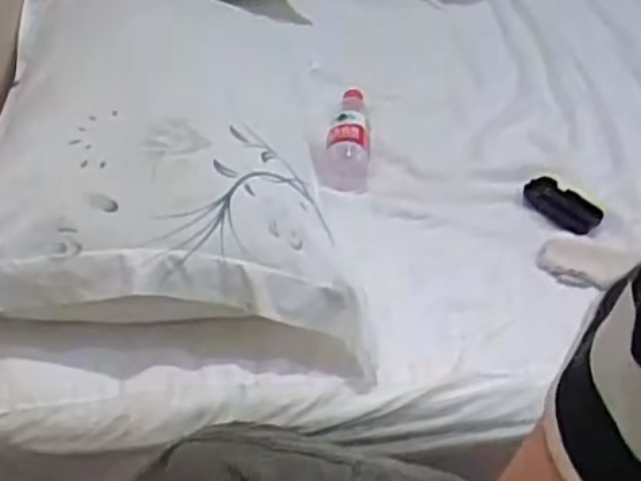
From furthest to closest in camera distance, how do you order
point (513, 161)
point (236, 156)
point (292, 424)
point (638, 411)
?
point (513, 161) → point (236, 156) → point (292, 424) → point (638, 411)

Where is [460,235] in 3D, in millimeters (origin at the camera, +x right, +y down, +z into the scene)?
(182, -6, 1018)

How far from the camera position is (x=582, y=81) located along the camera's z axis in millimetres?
1462

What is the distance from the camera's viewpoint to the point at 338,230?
98.3 cm

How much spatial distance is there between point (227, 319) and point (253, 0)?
77.9cm

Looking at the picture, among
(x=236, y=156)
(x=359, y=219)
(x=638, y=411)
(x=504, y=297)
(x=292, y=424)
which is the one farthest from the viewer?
(x=359, y=219)

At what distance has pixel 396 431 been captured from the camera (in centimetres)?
78.0

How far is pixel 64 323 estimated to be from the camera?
78.2cm

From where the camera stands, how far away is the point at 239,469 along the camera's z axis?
0.67m

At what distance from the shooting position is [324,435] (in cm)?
76.2

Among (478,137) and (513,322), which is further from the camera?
(478,137)

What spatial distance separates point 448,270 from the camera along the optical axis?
953mm

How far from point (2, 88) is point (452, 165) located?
64.7 cm

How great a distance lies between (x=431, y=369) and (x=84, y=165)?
40.6 cm

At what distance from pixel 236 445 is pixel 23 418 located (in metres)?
0.21

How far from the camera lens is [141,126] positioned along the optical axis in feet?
2.73

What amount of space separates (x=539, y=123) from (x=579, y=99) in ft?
0.60

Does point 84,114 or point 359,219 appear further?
point 359,219

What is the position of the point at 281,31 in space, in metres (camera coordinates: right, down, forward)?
(-0.071, -0.379, 1.435)

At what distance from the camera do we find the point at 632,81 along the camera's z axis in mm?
1522

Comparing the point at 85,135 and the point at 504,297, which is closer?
the point at 85,135

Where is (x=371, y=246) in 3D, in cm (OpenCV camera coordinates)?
(6.3, 0.8, 97.2)

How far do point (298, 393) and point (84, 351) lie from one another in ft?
0.70
